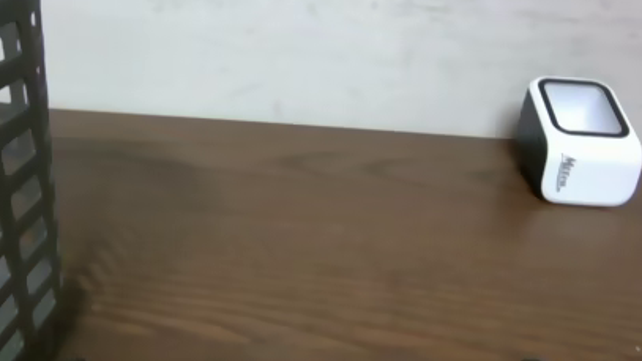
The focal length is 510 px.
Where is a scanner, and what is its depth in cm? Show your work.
Position in the image: (582, 142)
Edges: (513, 141), (639, 141)
Size in pixels = 639 − 513 = 126 px
Real size ≈ 11.9 cm
Depth = focal length × real size / size in pixels = 510 × 11.9 / 126 = 48.2 cm
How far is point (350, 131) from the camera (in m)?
0.596
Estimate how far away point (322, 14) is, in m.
0.550
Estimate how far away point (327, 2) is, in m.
0.543
